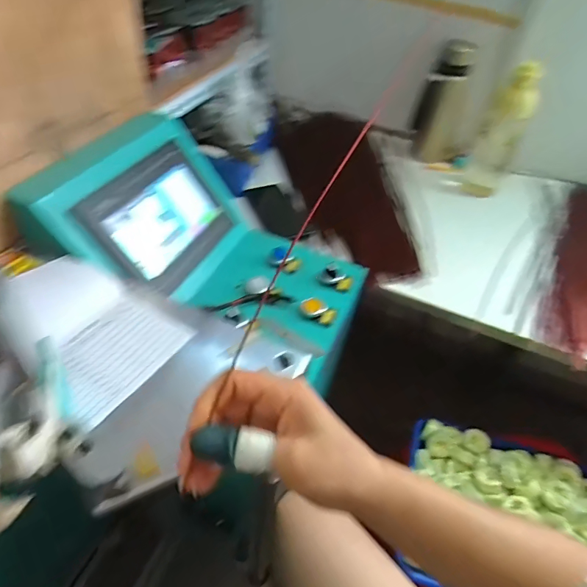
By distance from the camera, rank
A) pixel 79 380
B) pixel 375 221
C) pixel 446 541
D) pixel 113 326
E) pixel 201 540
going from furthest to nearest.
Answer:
pixel 201 540, pixel 375 221, pixel 113 326, pixel 79 380, pixel 446 541

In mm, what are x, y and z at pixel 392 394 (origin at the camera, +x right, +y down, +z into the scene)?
(297, 304, 1334)

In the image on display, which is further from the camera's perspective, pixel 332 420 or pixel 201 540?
pixel 201 540

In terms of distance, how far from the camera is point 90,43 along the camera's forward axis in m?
0.529

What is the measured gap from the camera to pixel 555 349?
0.647 m

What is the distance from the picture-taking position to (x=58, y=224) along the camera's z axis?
0.491 metres

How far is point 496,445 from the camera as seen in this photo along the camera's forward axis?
767 millimetres

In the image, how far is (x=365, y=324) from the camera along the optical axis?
52.63 inches

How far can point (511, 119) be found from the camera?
2.686 ft

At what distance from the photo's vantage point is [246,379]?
290 millimetres

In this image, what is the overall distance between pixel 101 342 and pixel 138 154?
282 mm

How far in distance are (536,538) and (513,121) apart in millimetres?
734

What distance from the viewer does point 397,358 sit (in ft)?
4.325

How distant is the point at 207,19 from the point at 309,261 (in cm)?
52.7

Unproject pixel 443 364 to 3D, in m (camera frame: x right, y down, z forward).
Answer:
(0.424, 0.201, 1.256)

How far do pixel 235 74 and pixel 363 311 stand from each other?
0.746m

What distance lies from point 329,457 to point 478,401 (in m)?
1.093

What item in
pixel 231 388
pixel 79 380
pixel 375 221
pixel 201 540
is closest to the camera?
pixel 231 388

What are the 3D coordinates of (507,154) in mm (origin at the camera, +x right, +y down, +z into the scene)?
(421, -272, 871)

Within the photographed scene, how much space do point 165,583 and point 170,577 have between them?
1.6cm

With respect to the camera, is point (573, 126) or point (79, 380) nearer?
point (79, 380)

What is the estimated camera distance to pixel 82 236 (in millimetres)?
504
